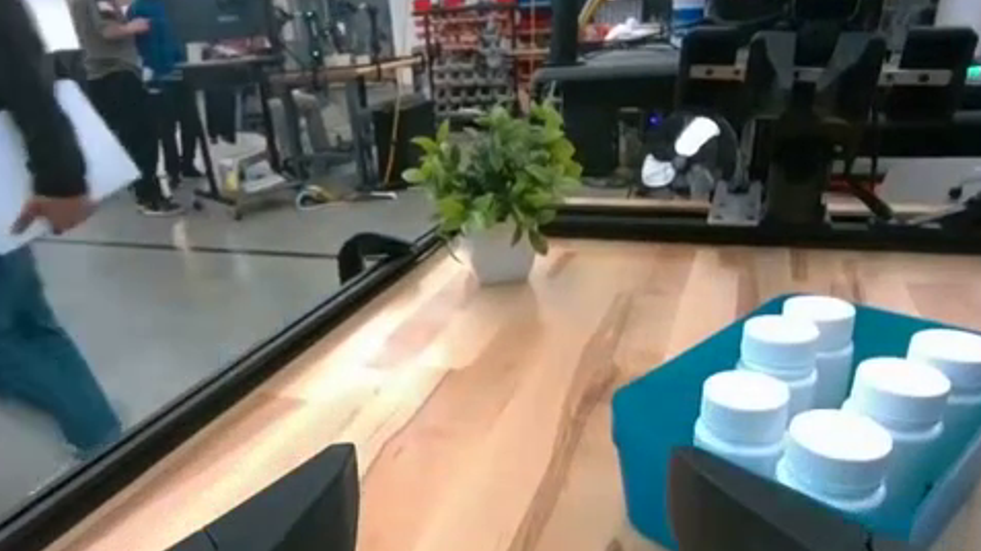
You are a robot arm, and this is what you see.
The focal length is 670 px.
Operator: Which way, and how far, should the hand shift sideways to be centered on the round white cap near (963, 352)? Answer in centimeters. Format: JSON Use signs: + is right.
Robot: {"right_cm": 21.2}
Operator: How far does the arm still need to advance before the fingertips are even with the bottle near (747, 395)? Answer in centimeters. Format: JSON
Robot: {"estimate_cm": 14.2}
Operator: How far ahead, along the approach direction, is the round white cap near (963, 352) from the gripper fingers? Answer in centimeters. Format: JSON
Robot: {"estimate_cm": 17.6}
